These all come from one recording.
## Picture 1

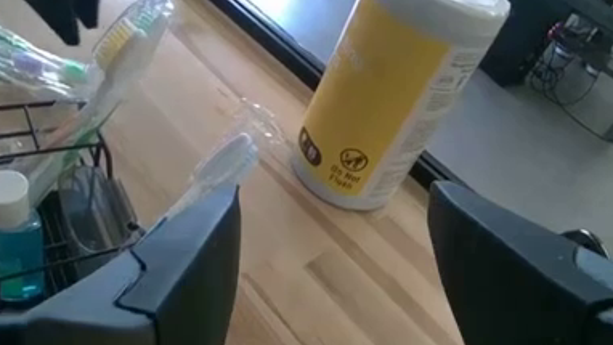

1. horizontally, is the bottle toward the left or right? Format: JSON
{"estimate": "left"}
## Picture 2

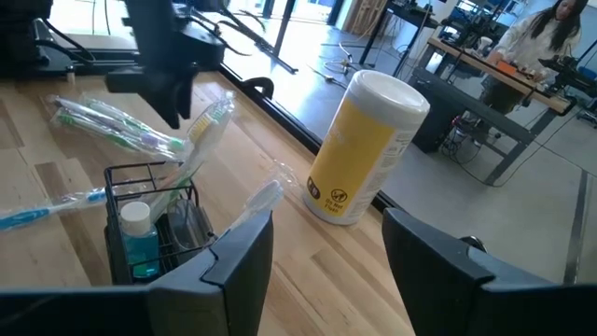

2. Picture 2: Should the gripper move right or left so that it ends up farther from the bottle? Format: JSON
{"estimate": "right"}
